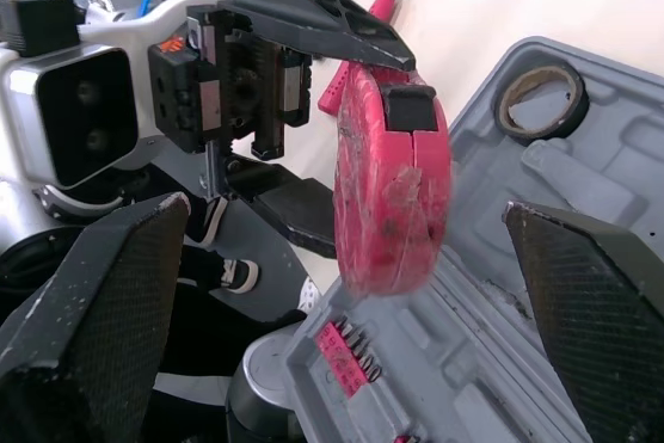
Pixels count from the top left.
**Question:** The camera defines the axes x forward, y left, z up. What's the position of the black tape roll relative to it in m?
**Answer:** (0.239, -0.110, 0.051)

